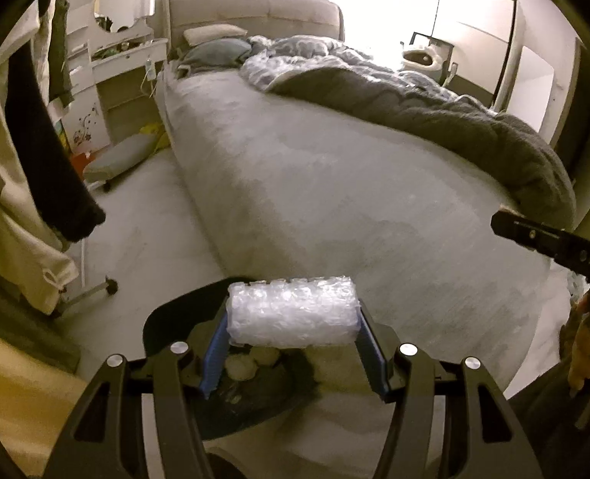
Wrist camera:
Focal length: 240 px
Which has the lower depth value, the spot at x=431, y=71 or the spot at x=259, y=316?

From the camera's viewpoint, the closer of the spot at x=431, y=71 and the spot at x=259, y=316 is the spot at x=259, y=316.

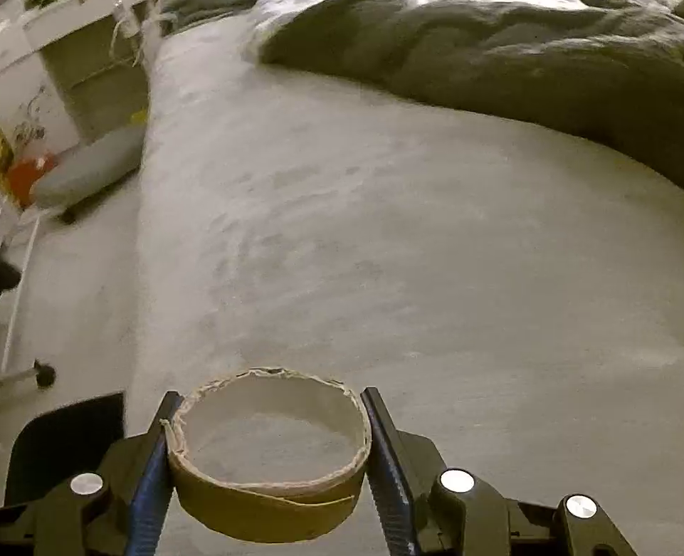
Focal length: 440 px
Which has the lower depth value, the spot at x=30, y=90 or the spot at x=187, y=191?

From the camera's viewpoint, the closer of the spot at x=30, y=90 and the spot at x=187, y=191 is the spot at x=187, y=191.

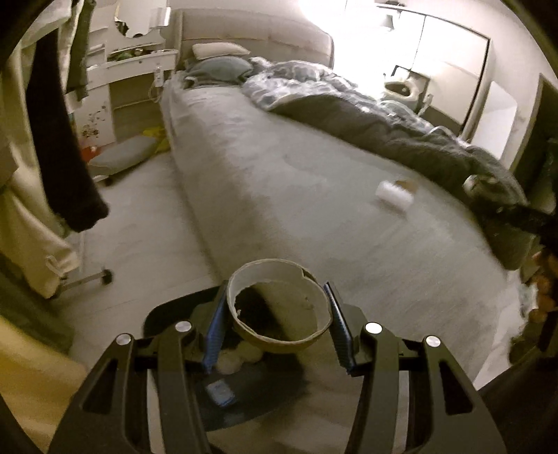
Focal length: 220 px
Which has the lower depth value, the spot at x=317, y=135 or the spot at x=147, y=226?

From the camera's viewpoint, the closer of the spot at x=317, y=135 and the spot at x=147, y=226 is the spot at x=317, y=135.

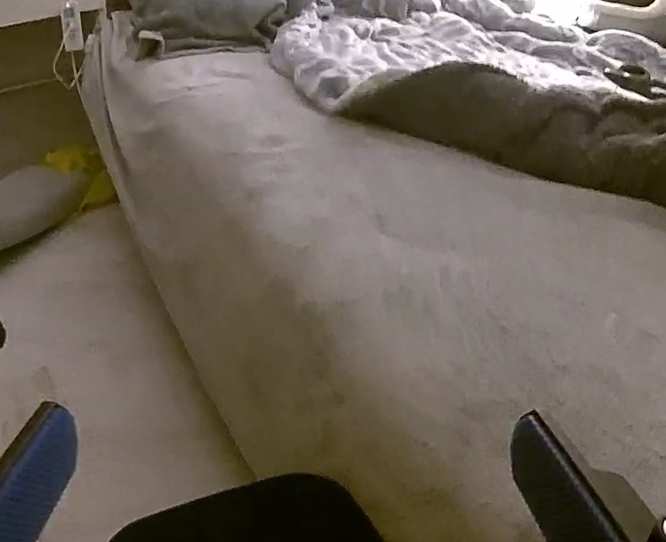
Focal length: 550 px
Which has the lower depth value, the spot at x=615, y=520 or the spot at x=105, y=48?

From the camera's viewpoint, the closer of the spot at x=615, y=520 and the spot at x=105, y=48 is the spot at x=615, y=520.

